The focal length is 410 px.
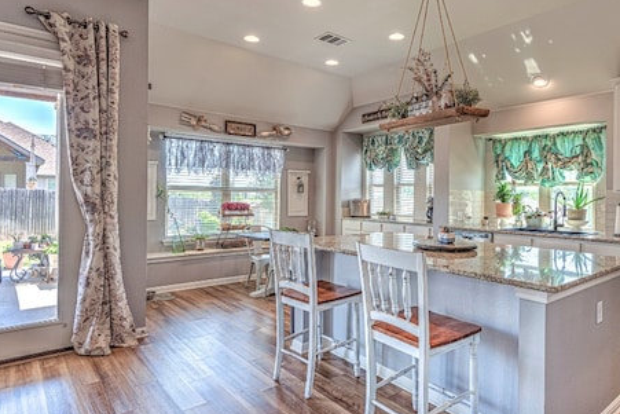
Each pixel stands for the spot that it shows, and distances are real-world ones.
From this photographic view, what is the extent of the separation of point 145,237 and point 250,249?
235 cm

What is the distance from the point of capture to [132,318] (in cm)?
371

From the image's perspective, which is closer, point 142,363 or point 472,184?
point 142,363

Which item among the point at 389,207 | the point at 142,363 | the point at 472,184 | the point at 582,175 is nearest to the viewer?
the point at 142,363

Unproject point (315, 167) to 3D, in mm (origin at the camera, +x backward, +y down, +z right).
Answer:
(-7296, -711, 122)

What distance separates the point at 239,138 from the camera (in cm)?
619

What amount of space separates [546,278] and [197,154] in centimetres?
515

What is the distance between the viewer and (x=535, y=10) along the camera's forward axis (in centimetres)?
350

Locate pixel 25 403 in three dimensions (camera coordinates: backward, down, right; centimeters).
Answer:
(-272, 120, -172)

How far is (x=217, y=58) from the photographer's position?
16.4ft

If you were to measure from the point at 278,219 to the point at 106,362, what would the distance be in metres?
3.92

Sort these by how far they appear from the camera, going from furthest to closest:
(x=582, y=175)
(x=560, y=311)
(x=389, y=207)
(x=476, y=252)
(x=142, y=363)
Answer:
1. (x=389, y=207)
2. (x=582, y=175)
3. (x=142, y=363)
4. (x=476, y=252)
5. (x=560, y=311)

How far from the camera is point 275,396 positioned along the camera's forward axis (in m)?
2.72

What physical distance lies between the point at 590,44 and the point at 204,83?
14.1 feet

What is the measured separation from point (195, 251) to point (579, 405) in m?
5.04

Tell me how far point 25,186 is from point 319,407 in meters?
2.76

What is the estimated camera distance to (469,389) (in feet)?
7.43

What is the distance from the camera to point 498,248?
116 inches

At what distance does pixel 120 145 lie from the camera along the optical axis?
3661 mm

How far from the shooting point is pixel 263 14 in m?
3.92

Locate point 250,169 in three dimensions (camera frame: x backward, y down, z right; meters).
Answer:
(-6.61, -0.59, -0.91)

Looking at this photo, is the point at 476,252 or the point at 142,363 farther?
the point at 142,363

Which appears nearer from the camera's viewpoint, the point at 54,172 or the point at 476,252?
the point at 476,252
